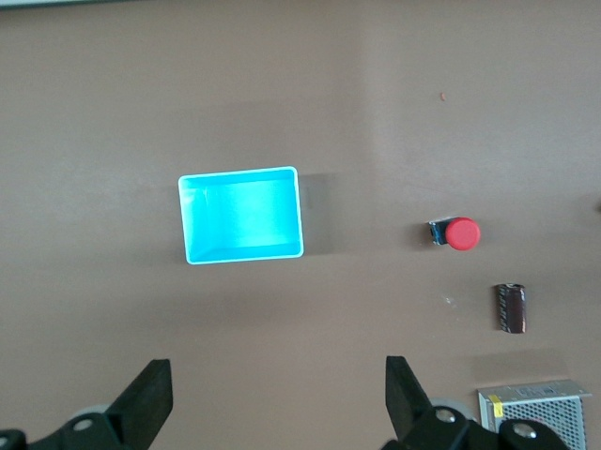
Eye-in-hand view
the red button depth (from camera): 41.2 centimetres
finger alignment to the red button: right by 19.0 centimetres, up by 3.5 centimetres
